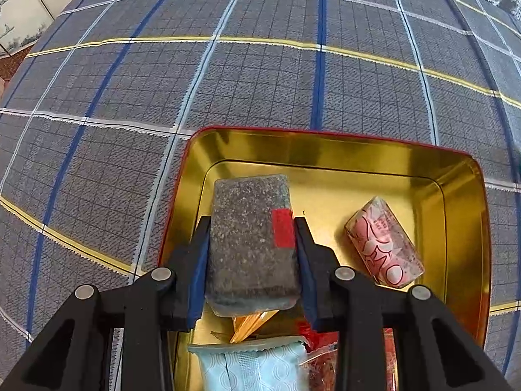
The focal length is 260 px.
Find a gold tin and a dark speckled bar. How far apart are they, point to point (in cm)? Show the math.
Gold tin: pixel (464, 209), depth ~ 12.6 cm
Dark speckled bar: pixel (251, 243), depth ~ 9.9 cm
Offset across the image ~ 13.6 cm
Depth offset = 12.6 - 9.9 = 2.7 cm
Distance = sqrt(offset across the image**2 + depth offset**2) = sqrt(13.6**2 + 2.7**2) = 13.9 cm
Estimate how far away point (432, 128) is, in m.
0.182
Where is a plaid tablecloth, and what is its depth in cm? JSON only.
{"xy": [256, 73], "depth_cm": 21.5}
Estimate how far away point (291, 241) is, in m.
0.100
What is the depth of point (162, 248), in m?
0.112
